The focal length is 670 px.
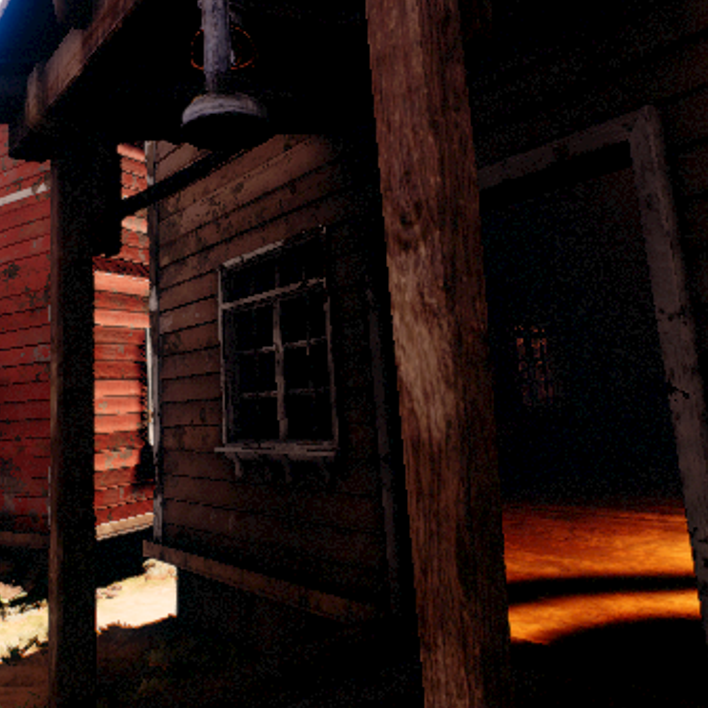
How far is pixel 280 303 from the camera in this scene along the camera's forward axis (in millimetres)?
4907

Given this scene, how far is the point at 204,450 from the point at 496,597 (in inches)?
181

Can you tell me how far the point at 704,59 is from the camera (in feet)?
8.78

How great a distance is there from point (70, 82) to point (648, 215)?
2294 millimetres

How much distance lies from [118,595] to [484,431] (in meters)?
7.14

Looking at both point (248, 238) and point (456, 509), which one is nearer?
point (456, 509)

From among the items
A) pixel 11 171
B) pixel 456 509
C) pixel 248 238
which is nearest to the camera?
pixel 456 509

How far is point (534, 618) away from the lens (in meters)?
3.88

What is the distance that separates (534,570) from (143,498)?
17.2 feet

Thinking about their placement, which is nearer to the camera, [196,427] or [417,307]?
[417,307]

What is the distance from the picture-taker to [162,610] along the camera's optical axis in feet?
22.5

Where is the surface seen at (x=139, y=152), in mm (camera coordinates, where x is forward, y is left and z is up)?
(8731, 2944, 2771)

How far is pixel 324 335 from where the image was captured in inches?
185

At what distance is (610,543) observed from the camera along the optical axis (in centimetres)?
557

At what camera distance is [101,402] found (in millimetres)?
7920

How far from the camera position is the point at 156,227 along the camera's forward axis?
251 inches

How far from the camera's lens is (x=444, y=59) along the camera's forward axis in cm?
137

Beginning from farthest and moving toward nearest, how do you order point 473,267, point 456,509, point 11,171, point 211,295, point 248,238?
1. point 11,171
2. point 211,295
3. point 248,238
4. point 473,267
5. point 456,509

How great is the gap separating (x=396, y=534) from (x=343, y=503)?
0.59m

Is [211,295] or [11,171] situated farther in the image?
[11,171]

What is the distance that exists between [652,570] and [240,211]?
3.85 meters

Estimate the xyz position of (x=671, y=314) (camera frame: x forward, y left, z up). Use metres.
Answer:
(2.71, -1.22, 0.17)

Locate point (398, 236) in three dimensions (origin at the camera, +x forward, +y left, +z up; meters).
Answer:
(1.36, -0.09, 0.25)
